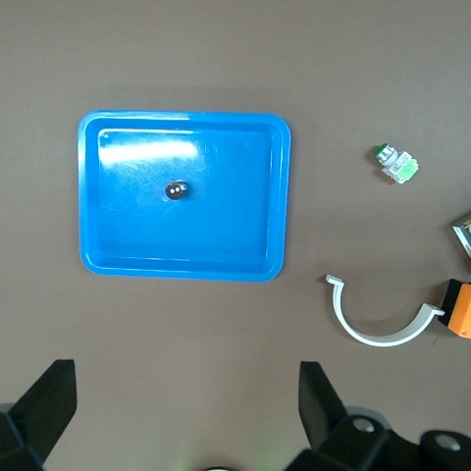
Distance the end effector must still advance to draw level with the blue tray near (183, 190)? 43.4 centimeters
Where do I need to move, side to side and up and down, to be pointing at the blue tray? left: 3.4 centimeters / up: 10.0 centimeters
